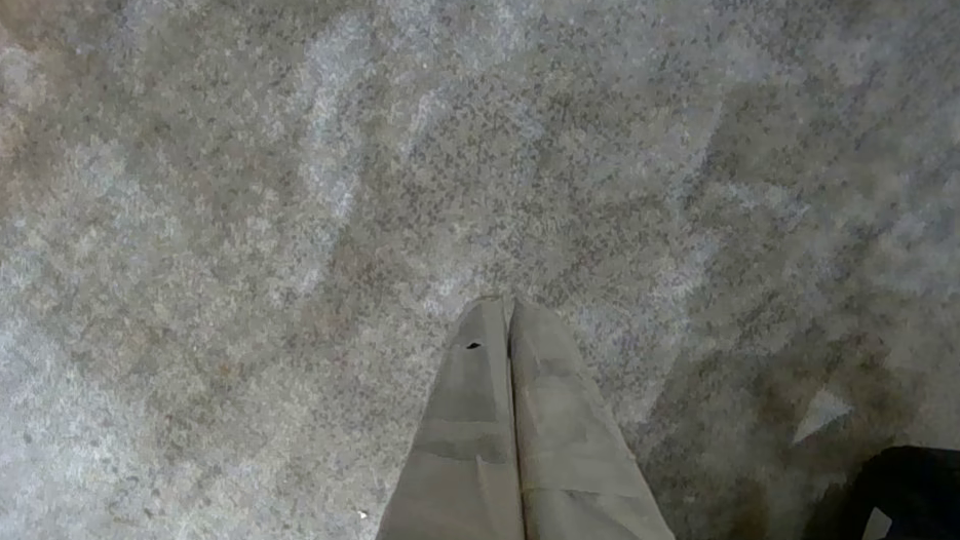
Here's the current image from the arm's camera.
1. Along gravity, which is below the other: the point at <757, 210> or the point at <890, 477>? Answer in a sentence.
It's the point at <757, 210>.
